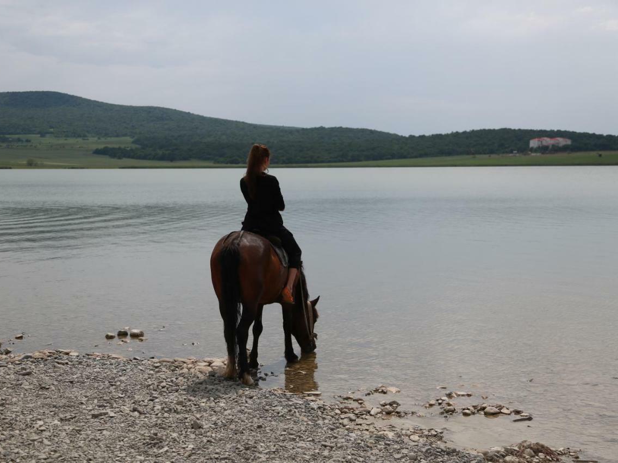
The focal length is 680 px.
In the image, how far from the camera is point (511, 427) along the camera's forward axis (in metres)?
6.97

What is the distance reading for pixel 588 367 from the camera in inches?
355

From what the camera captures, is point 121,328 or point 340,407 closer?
point 340,407

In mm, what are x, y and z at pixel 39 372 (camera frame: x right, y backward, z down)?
(-3087, -7768, 1612)

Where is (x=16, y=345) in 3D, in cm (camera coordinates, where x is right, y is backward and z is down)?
(-430, -996, 168)

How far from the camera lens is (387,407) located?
7.35 metres

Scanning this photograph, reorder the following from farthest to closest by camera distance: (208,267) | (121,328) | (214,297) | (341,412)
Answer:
1. (208,267)
2. (214,297)
3. (121,328)
4. (341,412)

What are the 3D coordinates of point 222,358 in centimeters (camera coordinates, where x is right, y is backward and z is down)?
(-117, -925, 173)

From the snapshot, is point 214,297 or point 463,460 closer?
point 463,460

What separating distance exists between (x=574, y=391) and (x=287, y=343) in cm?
370

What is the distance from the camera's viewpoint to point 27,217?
32347mm

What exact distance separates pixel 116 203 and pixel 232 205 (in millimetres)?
8172

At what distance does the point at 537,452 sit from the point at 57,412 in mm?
4369

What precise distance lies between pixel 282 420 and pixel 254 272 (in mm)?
2035

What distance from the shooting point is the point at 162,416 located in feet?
20.8

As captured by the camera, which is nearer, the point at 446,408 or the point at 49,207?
the point at 446,408

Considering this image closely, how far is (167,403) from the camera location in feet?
22.1

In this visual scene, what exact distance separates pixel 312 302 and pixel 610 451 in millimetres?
4696

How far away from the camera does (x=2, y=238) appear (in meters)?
23.9

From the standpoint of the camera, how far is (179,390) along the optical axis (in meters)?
7.29

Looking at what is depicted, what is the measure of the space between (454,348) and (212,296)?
553 centimetres

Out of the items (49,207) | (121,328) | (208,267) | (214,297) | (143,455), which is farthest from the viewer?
(49,207)

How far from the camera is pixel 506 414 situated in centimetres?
731
